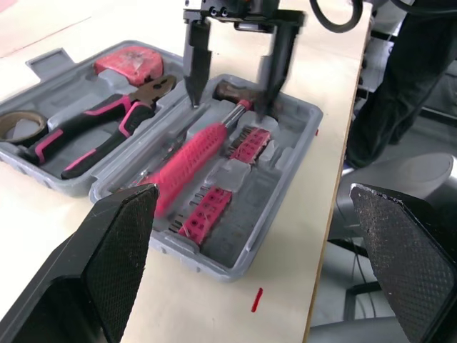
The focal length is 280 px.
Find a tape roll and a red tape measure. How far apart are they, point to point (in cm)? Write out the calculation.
Tape roll: pixel (18, 124), depth ≈ 23.0 cm
Red tape measure: pixel (132, 57), depth ≈ 30.2 cm
Difference across the image ≈ 11.0 cm
Depth difference = 30.2 - 23.0 = 7.2 cm
Straight-line distance = √(difference across the image² + depth difference²) = √(11.0² + 7.2²) = 13.1 cm
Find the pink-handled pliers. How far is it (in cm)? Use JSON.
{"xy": [103, 116], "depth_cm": 24.4}
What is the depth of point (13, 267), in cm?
16.6
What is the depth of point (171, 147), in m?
0.237
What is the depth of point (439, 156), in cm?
34.7
